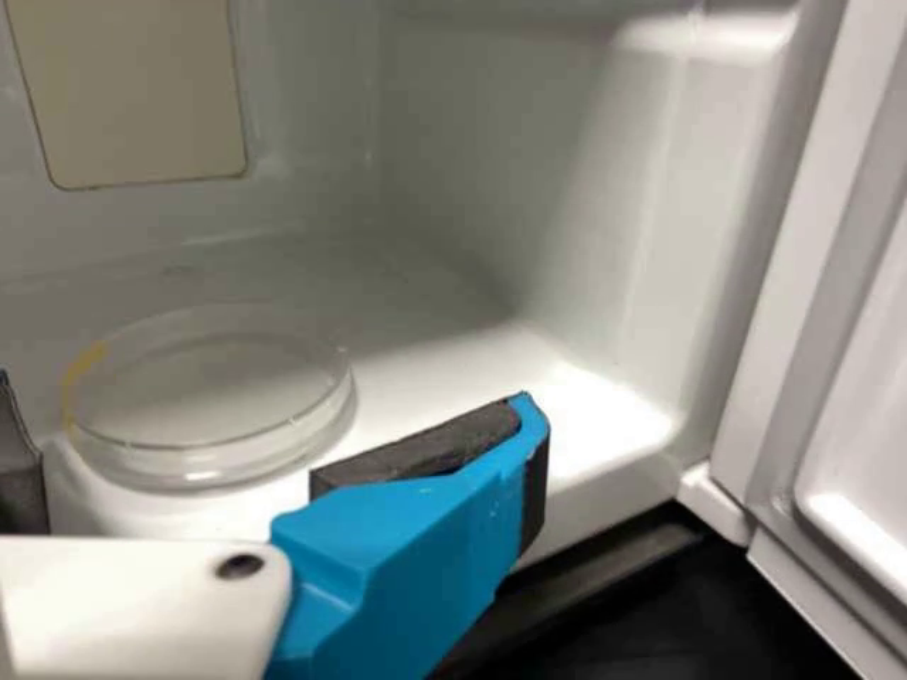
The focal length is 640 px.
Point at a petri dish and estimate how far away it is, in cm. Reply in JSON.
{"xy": [213, 395], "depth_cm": 25.2}
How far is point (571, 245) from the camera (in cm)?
27.3
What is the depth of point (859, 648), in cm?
19.0
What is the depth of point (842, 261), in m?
0.173
